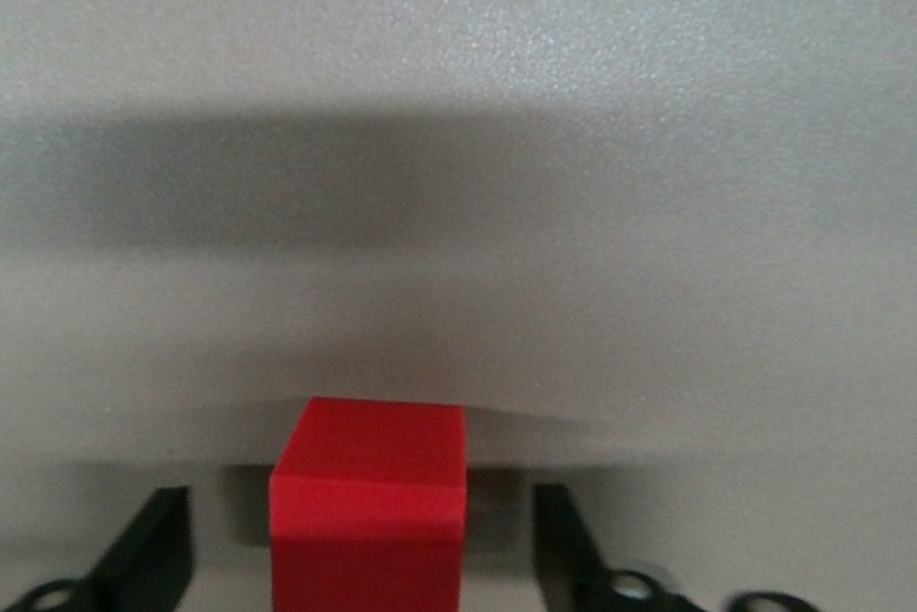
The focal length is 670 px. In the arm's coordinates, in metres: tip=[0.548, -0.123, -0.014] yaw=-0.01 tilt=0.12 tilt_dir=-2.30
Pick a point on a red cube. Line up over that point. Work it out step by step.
Red cube: pixel (366, 546)
Where the gripper would land: (362, 505)
Error right in the picture ≈ 0.007 m
Error up in the picture ≈ 0.018 m (measured in the arm's xy plane; from this camera angle, the point appears below the landing spot)
Picture right, in the arm's axes = (cos(yaw), sin(yaw)) = (cos(-0.01), sin(-0.01)) = (1.000, -0.010)
Picture up, in the arm's axes = (-sin(yaw), cos(yaw)) = (0.010, 1.000)
Move = error right · picture right + error up · picture up = 0.007 · (1.000, -0.010) + 0.018 · (0.010, 1.000) = (0.007, 0.018) m
Target = tip + move = (0.548, -0.123) + (0.007, 0.018) = (0.555, -0.105) m
Distance to move = √(0.007² + 0.018²) = 0.019 m
Already lined up (within 0.02 m)? 0.019 < 0.02, so yes
